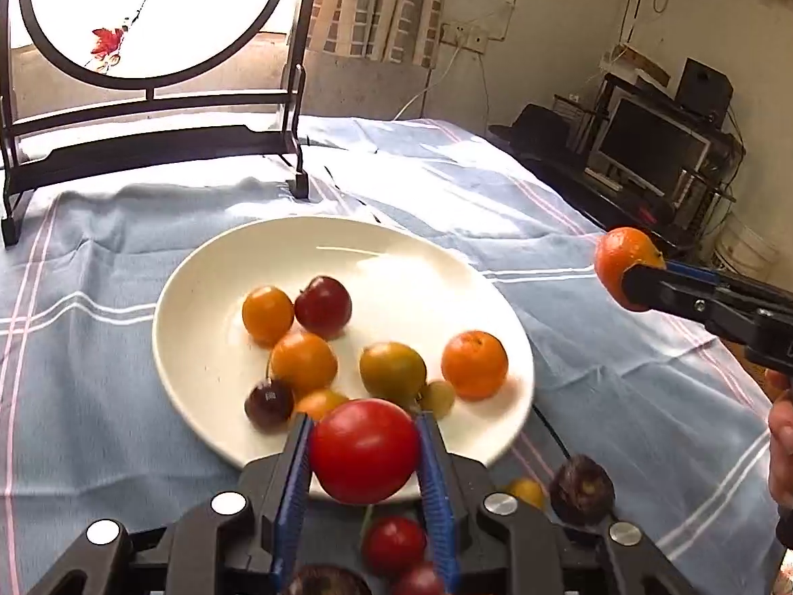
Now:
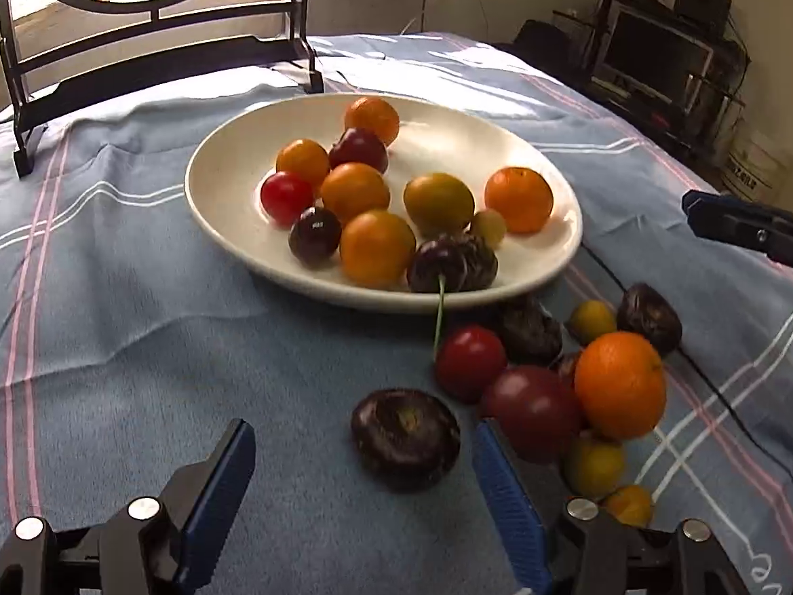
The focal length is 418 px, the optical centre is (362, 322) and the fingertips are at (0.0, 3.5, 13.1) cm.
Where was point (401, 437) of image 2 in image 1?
out of view
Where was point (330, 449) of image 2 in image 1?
out of view
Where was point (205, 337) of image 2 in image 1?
[164, 497]
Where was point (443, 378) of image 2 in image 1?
[367, 560]
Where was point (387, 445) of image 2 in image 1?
out of view
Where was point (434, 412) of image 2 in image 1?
[352, 592]
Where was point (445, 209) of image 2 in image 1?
[398, 381]
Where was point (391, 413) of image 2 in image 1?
[316, 591]
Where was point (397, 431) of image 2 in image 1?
out of view
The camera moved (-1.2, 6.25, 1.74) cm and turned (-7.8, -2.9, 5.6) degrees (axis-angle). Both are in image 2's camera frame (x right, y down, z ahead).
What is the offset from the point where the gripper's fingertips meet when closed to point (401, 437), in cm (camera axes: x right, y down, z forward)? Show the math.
Same point in image 1: out of view, so can't triangulate
Estimated depth ≈ 14.4 cm
Right of the camera = (x - centre x) · depth / focal length = (401 - 362) · 14.4 / 418 = 1.3 cm
Down from the camera = (y - centre y) · depth / focal length = (437 - 322) · 14.4 / 418 = 4.0 cm
From the fingertips = (right, down, depth) - fingertips = (1.3, 4.0, 14.4) - (0.0, 3.5, 13.1) = (1.3, 0.5, 1.3) cm
Between the fingers? maybe
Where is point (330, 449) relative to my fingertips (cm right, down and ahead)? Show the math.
Same point in image 1: out of view, so can't triangulate
Estimated depth ≈ 15.8 cm
Right of the camera ≈ -1.3 cm
Down from the camera ≈ 5.0 cm
From the fingertips = (right, down, depth) - fingertips = (-1.3, 5.0, 15.8) - (0.0, 3.5, 13.1) = (-1.3, 1.5, 2.7) cm
Between the fingers? no
